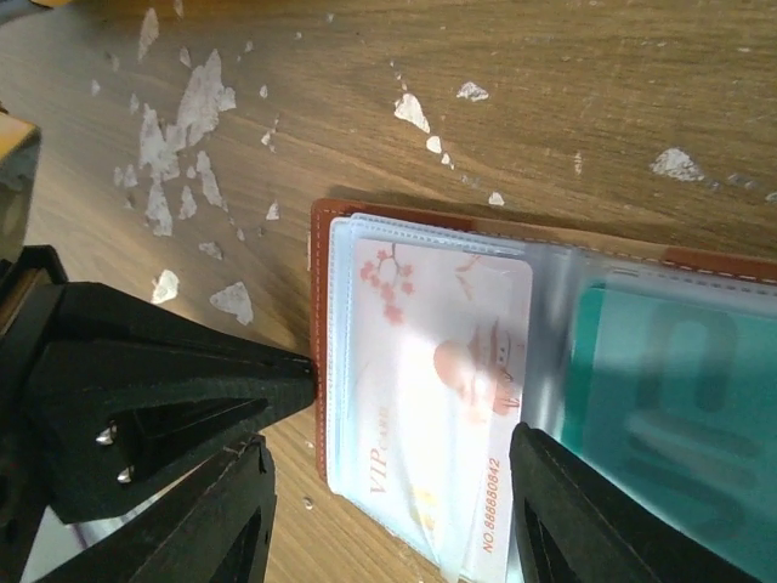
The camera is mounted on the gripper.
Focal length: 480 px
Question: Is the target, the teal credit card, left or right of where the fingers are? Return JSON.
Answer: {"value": "right"}

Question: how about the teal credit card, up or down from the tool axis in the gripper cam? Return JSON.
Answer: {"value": "up"}

